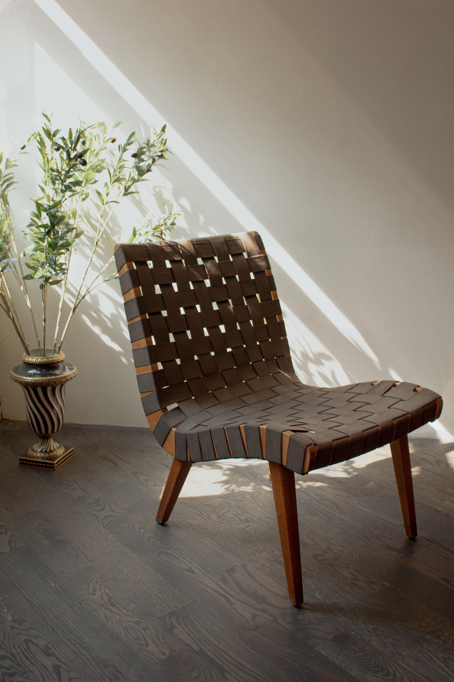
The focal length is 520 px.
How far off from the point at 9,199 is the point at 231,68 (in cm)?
107

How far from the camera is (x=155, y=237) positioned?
2.27 m

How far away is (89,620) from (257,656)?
40cm

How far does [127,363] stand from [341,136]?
1.31 metres

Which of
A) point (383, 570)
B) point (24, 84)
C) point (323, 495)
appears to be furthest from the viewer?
point (24, 84)

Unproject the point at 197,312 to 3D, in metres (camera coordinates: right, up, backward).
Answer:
(-0.09, 0.09, -1.69)

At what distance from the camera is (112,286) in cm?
228

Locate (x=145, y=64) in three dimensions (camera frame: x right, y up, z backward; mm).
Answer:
(-327, 1112, -2104)

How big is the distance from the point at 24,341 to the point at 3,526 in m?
0.69

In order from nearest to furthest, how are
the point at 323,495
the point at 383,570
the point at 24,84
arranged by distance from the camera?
the point at 383,570 → the point at 323,495 → the point at 24,84

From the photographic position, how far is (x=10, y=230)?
2137 mm

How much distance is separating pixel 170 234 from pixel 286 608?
59.9 inches

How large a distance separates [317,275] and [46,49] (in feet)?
4.73

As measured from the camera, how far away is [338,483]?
1.88 m

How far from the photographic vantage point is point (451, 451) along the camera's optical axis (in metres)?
2.11

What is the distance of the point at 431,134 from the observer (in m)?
2.01

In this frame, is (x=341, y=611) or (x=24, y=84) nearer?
(x=341, y=611)

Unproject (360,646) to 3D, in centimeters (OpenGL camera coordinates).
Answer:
(29, -67, -114)

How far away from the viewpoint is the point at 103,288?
228 centimetres

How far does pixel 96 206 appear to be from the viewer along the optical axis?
2.20 meters

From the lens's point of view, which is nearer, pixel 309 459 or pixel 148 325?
pixel 309 459

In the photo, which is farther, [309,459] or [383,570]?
[383,570]

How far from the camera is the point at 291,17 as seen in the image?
2018mm
